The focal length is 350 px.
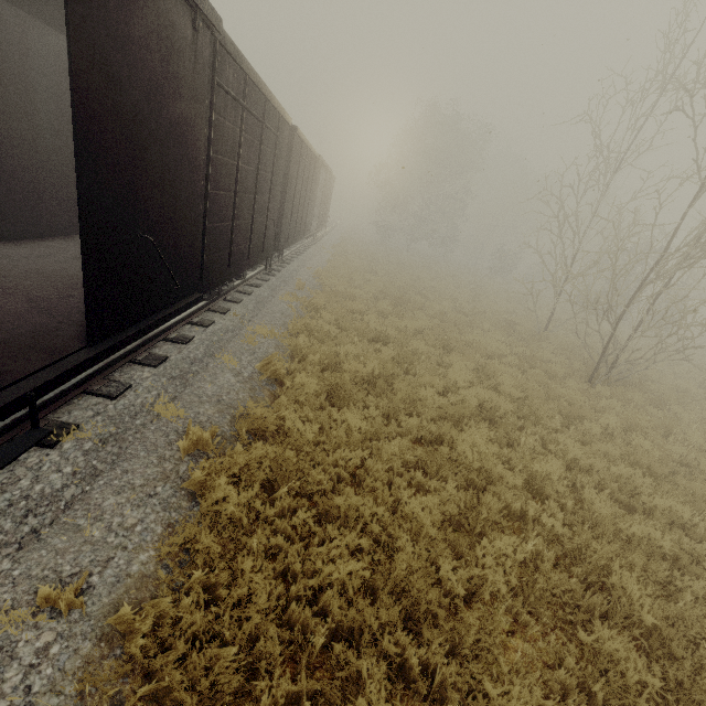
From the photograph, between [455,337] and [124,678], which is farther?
[455,337]

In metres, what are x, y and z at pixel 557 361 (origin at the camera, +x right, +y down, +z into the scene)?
(6.82, 0.28, 11.76)

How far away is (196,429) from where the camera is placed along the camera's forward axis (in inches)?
173

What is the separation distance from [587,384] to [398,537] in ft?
32.7

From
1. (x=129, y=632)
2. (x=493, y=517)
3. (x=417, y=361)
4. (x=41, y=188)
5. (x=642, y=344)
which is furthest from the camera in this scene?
(x=642, y=344)

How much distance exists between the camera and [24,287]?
14.4 feet

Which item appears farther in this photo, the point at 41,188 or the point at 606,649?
the point at 41,188

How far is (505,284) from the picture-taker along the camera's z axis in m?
30.8

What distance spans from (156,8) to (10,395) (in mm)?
3705

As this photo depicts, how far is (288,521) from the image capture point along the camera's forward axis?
4.21 metres

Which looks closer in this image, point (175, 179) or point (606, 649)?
point (606, 649)

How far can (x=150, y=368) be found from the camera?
5.65 metres

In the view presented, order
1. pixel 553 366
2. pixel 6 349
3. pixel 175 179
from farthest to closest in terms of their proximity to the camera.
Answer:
pixel 553 366 > pixel 175 179 > pixel 6 349

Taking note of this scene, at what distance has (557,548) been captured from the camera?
4.60 meters

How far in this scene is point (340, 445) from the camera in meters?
5.62

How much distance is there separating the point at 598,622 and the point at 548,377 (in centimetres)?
855

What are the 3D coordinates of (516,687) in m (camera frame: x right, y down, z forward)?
(1.23, 2.52, 2.65)

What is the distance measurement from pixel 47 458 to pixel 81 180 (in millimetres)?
2802

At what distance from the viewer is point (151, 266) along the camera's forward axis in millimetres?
4207

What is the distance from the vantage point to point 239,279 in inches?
388

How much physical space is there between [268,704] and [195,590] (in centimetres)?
105

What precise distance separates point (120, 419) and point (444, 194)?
34.3 m

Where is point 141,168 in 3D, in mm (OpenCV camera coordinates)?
(-2173, -1901, 3631)
